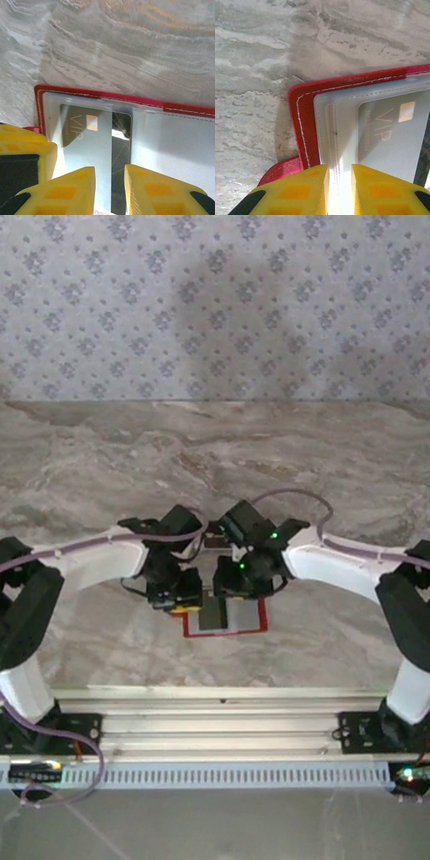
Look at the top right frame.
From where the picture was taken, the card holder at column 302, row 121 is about 82 mm away.
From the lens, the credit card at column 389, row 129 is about 91 mm away.
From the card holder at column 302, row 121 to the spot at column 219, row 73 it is 37 mm.
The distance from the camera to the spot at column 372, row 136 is 90 mm.
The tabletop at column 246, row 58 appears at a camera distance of 68 mm.
